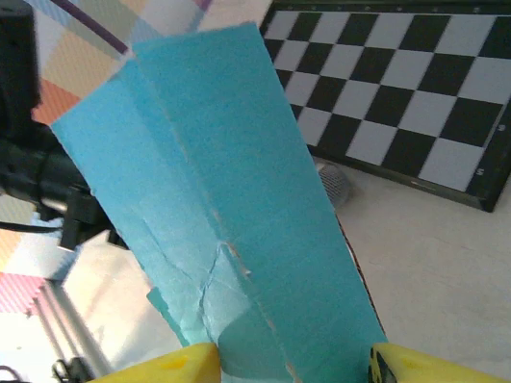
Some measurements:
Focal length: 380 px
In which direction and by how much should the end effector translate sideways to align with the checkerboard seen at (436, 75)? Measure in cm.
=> right by 13.4 cm
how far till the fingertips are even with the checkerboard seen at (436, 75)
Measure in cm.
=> roughly 30.2 cm
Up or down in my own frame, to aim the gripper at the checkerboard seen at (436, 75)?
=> up
